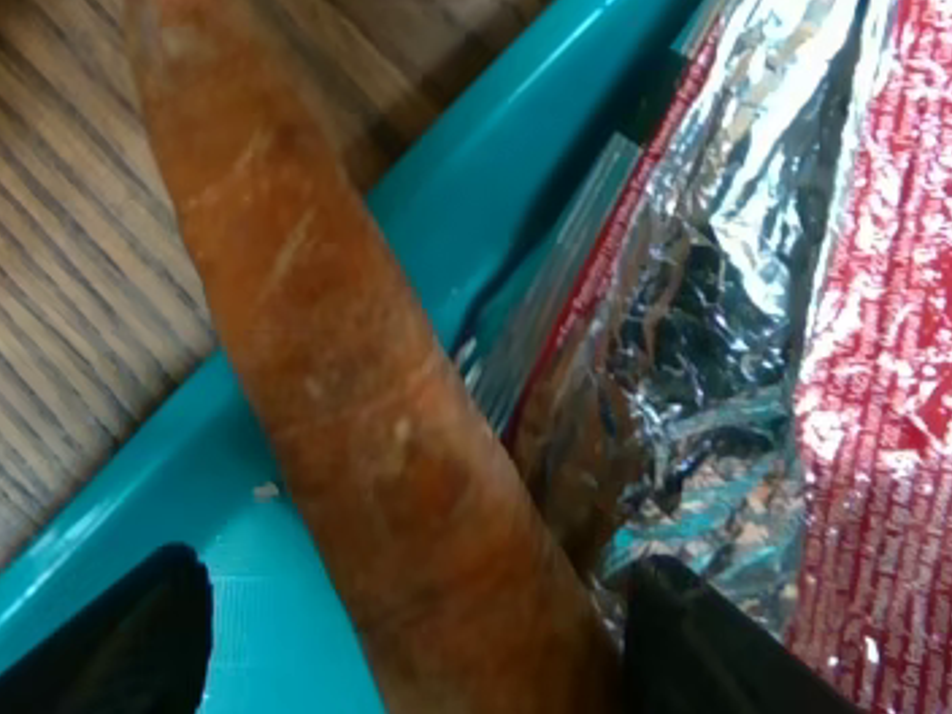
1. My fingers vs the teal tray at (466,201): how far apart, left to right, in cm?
0.5 right
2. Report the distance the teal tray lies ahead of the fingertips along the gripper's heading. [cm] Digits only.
2.1
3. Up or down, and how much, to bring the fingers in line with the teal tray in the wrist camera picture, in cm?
3.4 up
